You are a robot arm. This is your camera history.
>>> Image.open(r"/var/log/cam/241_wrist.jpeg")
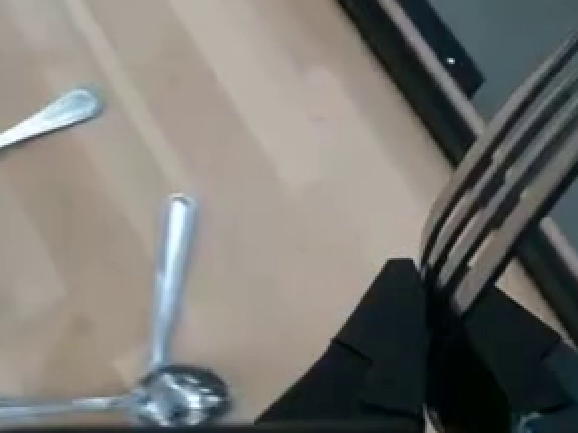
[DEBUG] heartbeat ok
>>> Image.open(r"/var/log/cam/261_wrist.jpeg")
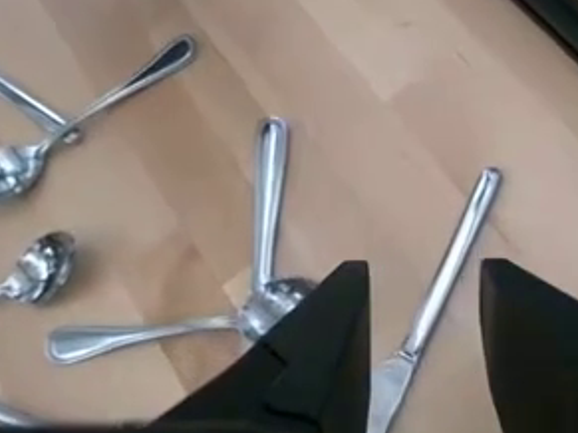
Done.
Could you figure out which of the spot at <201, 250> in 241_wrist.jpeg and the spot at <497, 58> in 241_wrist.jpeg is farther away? The spot at <497, 58> in 241_wrist.jpeg
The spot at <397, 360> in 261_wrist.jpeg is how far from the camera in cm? ~33.8 cm
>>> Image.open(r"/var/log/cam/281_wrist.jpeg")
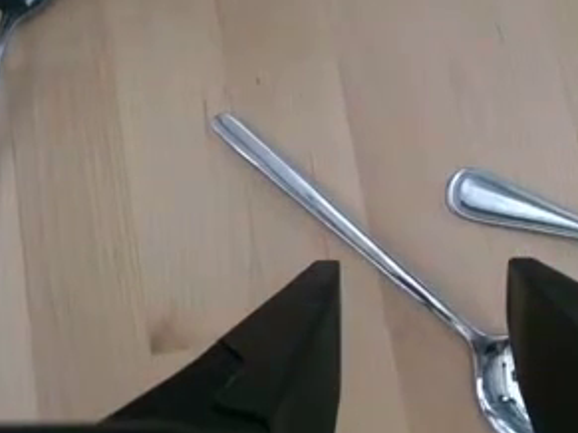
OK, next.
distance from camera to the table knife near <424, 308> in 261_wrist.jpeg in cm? ~34.2 cm
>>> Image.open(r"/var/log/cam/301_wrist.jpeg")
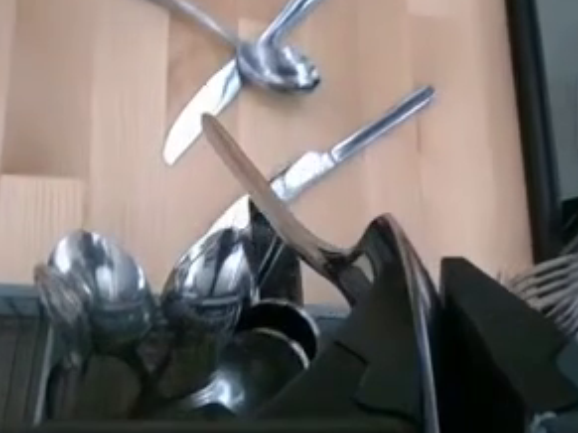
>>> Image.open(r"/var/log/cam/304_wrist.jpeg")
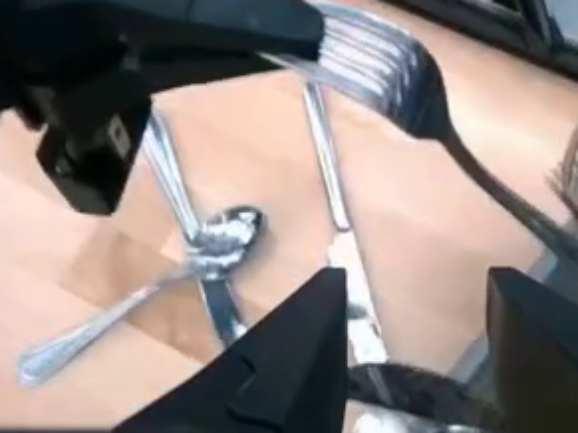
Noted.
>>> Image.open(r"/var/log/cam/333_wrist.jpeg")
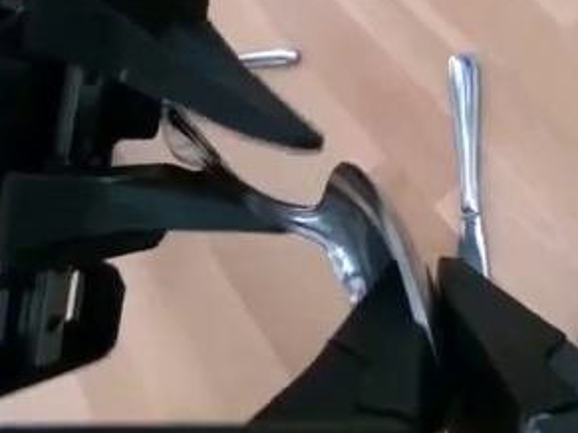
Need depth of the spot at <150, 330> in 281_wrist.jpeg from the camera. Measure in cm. ~26.5 cm
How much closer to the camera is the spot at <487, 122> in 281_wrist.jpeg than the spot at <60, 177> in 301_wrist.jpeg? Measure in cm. 14.1 cm
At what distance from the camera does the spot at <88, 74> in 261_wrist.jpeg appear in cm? ~45.3 cm
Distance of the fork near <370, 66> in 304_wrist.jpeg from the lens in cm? ~17.4 cm
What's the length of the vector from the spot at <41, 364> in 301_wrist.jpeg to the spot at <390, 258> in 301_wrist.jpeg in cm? ~31.4 cm
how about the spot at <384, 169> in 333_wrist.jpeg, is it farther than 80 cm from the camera No
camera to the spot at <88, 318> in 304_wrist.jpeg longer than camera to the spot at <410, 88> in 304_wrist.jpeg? Yes
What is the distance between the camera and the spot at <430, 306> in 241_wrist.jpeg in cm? ~8.7 cm
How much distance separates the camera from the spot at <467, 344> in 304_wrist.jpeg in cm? ~39.8 cm
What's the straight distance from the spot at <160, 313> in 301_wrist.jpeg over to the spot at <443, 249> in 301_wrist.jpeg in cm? ~25.6 cm
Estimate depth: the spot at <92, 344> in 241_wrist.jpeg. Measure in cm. ~39.3 cm
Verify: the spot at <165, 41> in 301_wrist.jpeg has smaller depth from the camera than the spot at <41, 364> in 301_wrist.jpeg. No
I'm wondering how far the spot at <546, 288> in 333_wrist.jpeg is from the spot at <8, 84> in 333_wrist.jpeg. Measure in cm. ~29.6 cm
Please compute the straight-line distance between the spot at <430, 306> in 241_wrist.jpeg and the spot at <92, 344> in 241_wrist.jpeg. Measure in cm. ~33.9 cm
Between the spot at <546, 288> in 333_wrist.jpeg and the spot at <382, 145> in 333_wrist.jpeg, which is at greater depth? The spot at <382, 145> in 333_wrist.jpeg
